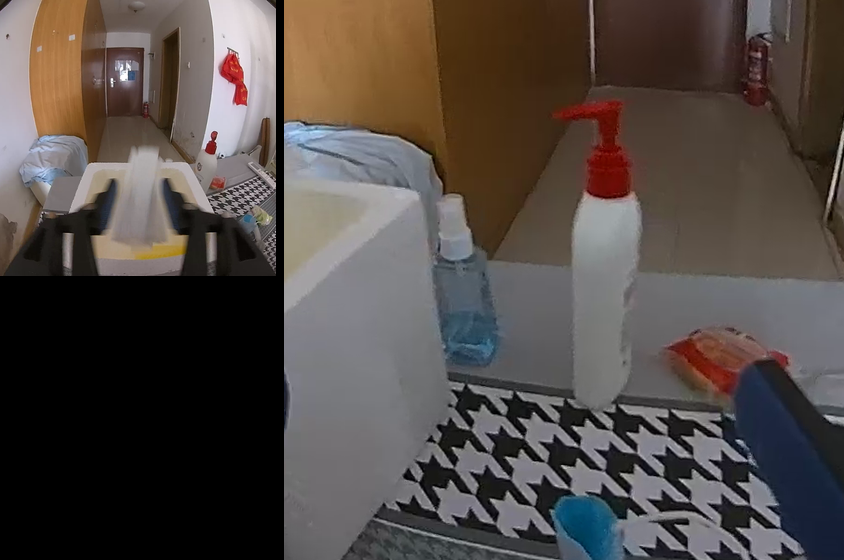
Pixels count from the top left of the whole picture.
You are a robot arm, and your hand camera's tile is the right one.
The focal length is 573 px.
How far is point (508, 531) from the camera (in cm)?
28.2
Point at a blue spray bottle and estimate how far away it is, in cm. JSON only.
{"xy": [464, 284], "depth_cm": 39.1}
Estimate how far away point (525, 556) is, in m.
0.267
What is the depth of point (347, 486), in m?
0.264
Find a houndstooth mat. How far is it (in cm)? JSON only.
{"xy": [601, 451], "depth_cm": 33.1}
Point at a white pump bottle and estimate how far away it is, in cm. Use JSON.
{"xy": [605, 276], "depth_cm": 32.0}
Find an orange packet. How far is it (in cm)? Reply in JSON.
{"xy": [722, 353], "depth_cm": 36.8}
